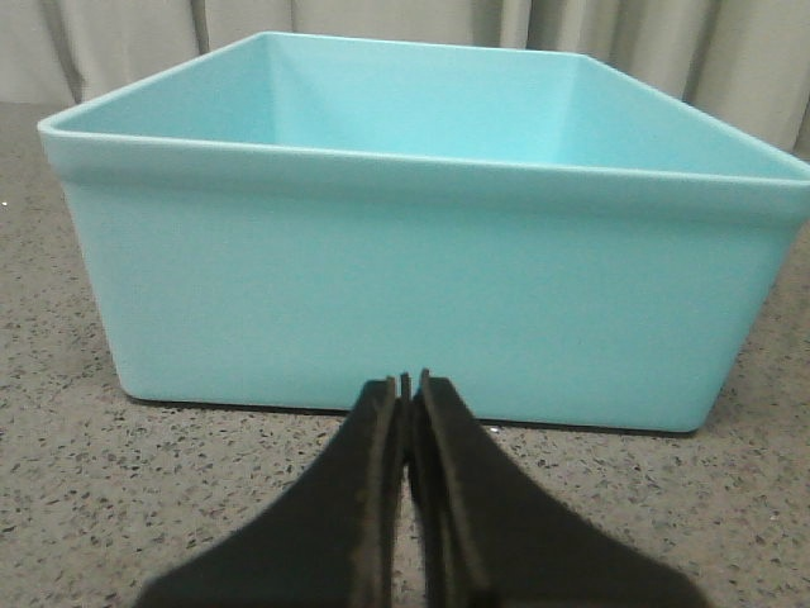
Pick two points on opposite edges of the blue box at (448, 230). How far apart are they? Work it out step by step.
True size ≈ 21.8 cm
Edge pixels: (70, 207), (786, 251)
Size in the image = √((786 - 70)² + (251 - 207)²) = 717 px
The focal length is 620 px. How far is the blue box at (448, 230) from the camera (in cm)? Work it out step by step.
Depth = focal length × true size / size in the image = 620 × 21.8 / 717 = 18.9 cm
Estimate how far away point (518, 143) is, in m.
0.483
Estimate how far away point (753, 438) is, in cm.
23.6
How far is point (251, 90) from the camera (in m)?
0.409
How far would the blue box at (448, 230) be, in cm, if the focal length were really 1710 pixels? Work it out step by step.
Depth = focal length × true size / size in the image = 1710 × 21.8 / 717 = 52.0 cm
